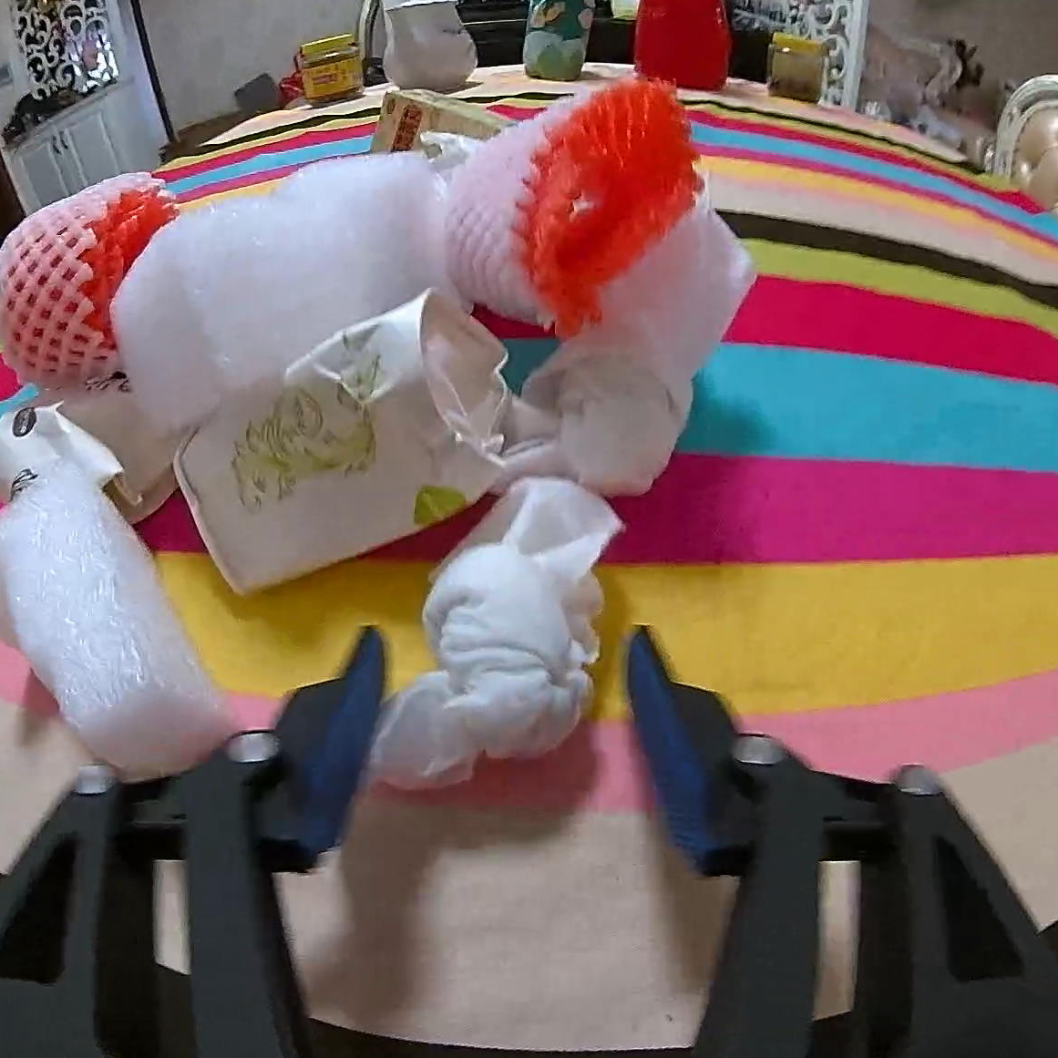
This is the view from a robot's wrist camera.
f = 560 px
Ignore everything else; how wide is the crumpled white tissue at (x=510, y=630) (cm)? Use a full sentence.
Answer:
Width-wise, the crumpled white tissue at (x=510, y=630) comes in at 4 cm.
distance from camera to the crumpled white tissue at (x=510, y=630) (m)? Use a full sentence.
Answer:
Seen from the camera, the crumpled white tissue at (x=510, y=630) lies at a depth of 0.11 m.
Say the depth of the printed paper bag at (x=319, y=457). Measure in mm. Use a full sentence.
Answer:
The camera is separated from the printed paper bag at (x=319, y=457) by 137 mm.
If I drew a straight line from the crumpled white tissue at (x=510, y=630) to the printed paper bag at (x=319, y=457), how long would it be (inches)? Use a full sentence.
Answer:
The segment joining the crumpled white tissue at (x=510, y=630) and the printed paper bag at (x=319, y=457) has a length of 3 in.
